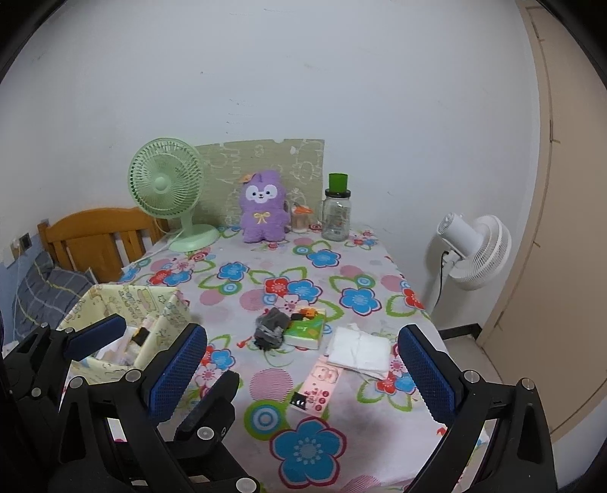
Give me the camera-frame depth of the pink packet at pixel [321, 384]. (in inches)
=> 10.5 in
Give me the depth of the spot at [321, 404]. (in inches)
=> 9.7 in
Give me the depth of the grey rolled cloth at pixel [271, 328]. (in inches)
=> 12.4 in
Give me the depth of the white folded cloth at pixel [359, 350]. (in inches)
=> 11.6 in
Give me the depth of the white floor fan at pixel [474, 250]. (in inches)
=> 24.5 in
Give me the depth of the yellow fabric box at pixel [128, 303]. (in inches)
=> 11.9 in
